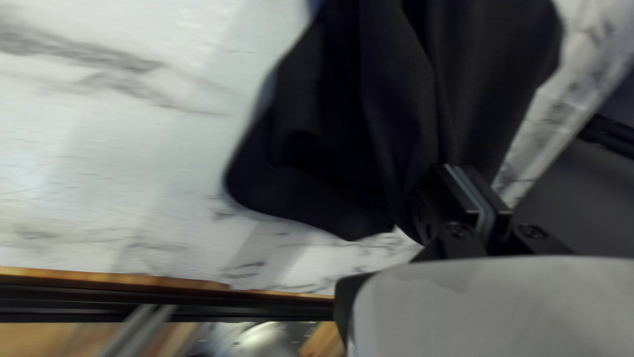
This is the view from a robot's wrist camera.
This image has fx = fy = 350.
Prompt: What is the depth value of the surface at (620, 35), in centimeters?
Response: It's 48.9 centimeters away.

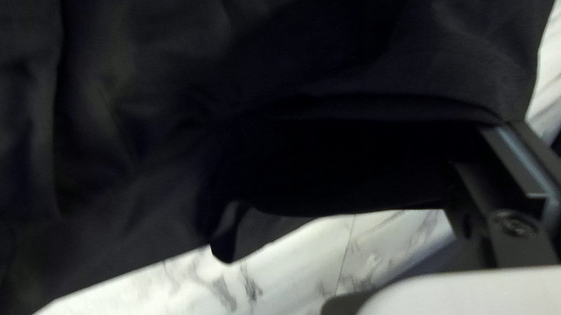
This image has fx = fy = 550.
Prompt: What is the depth value of the t-shirt at (103, 56), in centimeters?
Response: It's 17.8 centimeters away.

